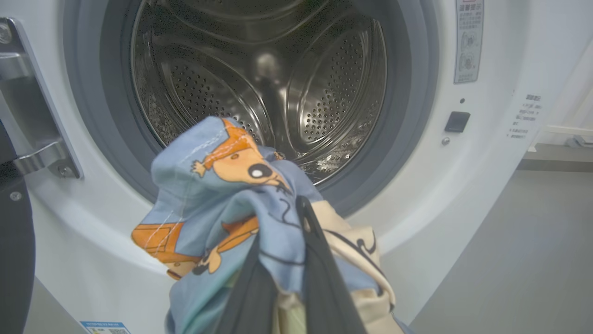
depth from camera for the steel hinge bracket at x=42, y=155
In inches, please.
Around 7.4 inches.
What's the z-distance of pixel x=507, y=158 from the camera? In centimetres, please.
Maybe 23.9 centimetres.
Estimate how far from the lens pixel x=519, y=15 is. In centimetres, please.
17.3 centimetres or so.
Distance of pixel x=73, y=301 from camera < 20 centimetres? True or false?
False.
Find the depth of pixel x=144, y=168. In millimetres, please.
The depth is 229 millimetres.
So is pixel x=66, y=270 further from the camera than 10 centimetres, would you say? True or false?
True.
